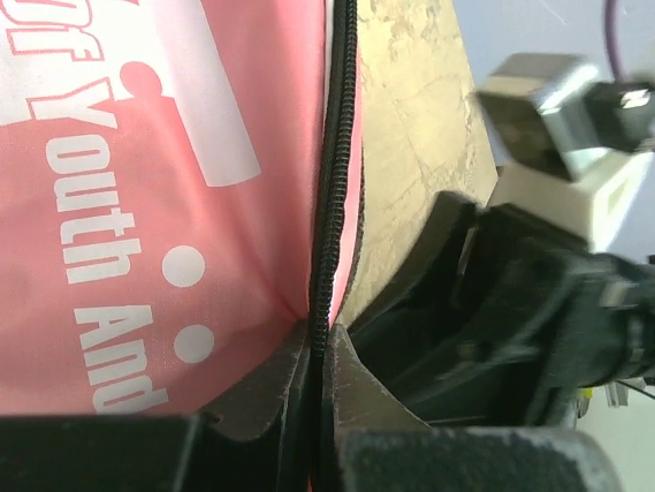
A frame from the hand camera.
Q: The spot at pixel (475, 264) is less than 4 inches from camera, true?
[A] Yes
[B] No
A: B
Q: What depth does the camera see the spot at pixel (411, 270) at?
[A] 2.3 inches
[B] 13.9 inches
[C] 4.2 inches
[D] 7.7 inches
A: D
Q: Camera-to-spot at pixel (533, 72) range?
[A] 1.9 inches
[B] 6.0 inches
[C] 2.8 inches
[D] 4.1 inches
A: B
Q: Checking: how far is the spot at pixel (441, 302) from my camera right now?
[A] 4.8 inches
[B] 7.8 inches
A: B
Q: Straight-line distance, the spot at pixel (455, 402) to the spot at pixel (533, 72)?
[A] 1.1 inches
[B] 1.7 inches
[C] 4.7 inches
[D] 2.9 inches
A: C
